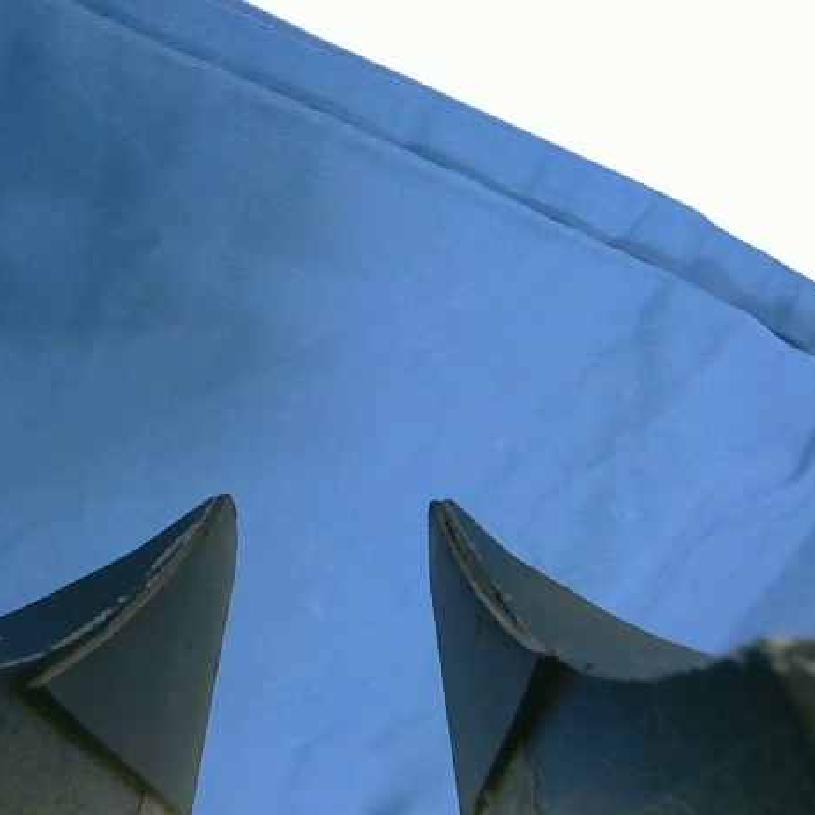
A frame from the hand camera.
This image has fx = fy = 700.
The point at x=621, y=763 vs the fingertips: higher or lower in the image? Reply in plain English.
In the image, the point at x=621, y=763 appears lower than the fingertips.
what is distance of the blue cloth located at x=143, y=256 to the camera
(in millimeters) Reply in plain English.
As far as I can tell, the blue cloth is 168 mm from the camera.
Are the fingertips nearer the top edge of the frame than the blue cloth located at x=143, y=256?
No.
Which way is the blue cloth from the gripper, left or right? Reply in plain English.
Measured against the claw, the blue cloth lies left.
